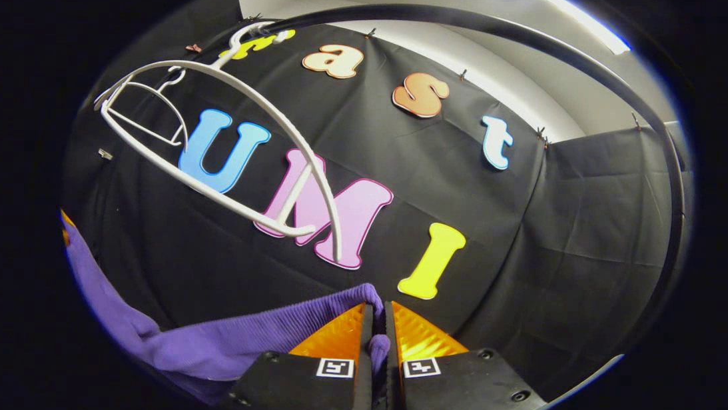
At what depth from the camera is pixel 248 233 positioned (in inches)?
22.41

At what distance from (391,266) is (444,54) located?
1626 mm

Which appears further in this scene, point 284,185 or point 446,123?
point 446,123

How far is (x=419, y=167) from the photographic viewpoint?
670 millimetres

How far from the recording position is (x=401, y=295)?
2.065 feet

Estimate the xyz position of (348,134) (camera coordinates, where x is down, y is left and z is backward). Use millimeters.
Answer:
(-250, 52, -635)

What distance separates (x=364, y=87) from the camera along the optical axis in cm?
65.3

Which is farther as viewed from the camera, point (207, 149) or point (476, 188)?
point (476, 188)

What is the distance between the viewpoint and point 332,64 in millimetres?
638

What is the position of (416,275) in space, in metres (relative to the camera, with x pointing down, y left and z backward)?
(0.259, -0.167, -0.642)

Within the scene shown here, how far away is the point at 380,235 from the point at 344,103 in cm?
49.9

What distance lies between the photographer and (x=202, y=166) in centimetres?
54.3

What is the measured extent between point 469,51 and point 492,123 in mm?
1171

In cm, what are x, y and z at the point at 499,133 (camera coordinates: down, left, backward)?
(-35.6, -58.6, -75.3)

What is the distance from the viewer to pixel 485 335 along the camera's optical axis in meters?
0.636

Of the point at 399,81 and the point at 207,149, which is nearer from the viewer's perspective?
the point at 207,149

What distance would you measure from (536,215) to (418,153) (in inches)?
26.40

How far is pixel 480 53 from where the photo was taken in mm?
1203

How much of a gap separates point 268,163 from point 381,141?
0.357m

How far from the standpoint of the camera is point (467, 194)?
27.61 inches

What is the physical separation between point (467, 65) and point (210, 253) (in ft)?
6.393
